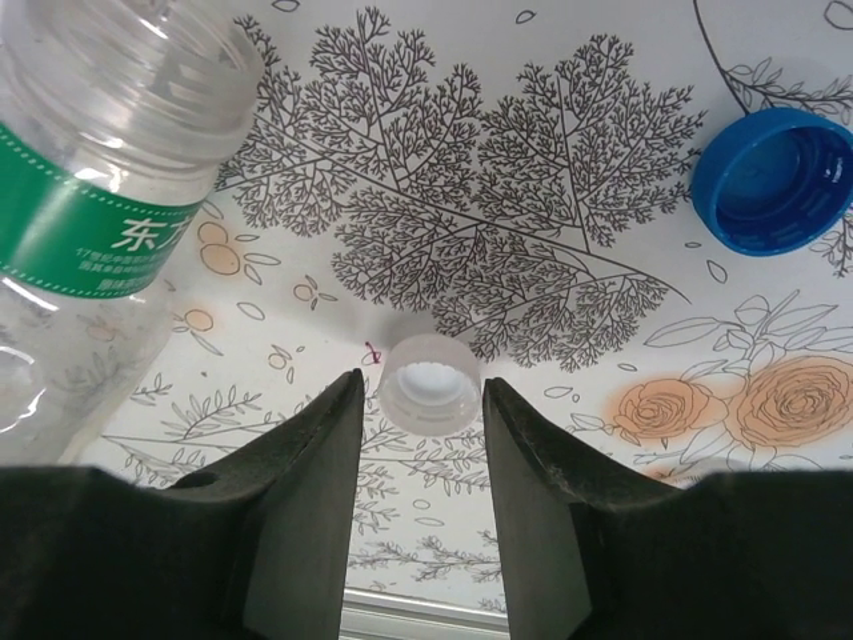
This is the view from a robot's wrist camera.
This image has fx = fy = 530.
**If something moved straight from the lens to each object at the same pace, which trip, to the green-labelled bottle at (93,200) or the white cap at (429,384), would be quicker?
A) the white cap
B) the green-labelled bottle**
B)

**If the wrist camera rolled 180 degrees about its lens axis, on which side of the blue cap at (773,180) would the white cap at (429,384) appear, left or right?
A) right
B) left**
A)

**Using a depth slice that isolates whichever of the green-labelled bottle at (93,200) and the white cap at (429,384) is nearer, would the slice exclude the white cap at (429,384)?
A) yes
B) no**
A)

**Suppose the image is mirrored top-to-bottom; is the white cap at (429,384) then positioned lower in it than the green-labelled bottle at (93,200)?
A) yes
B) no**
B)

**If a detector's box slid from the white cap at (429,384) onto the blue cap at (773,180) by mistake, did it slide left or right?
A) right
B) left**
A)

**If the image gets a direction arrow showing which way the green-labelled bottle at (93,200) must move to reach the gripper, does it point left or right?
A) right
B) left**
A)

